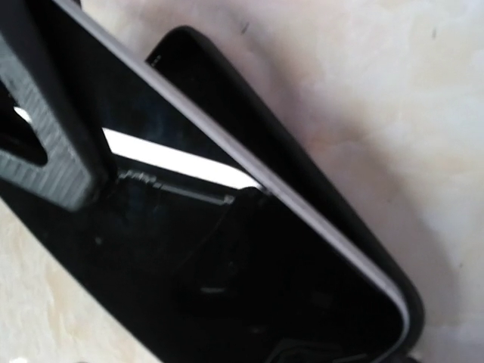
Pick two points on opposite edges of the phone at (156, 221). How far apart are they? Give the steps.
Actual size ≈ 7.9 cm
Edge pixels: (82, 283), (269, 130)
Size in pixels = √((269 − 82)² + (283 − 130)²) = 242 px
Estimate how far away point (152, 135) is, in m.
0.095
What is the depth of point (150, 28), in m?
0.186
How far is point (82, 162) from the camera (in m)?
0.097
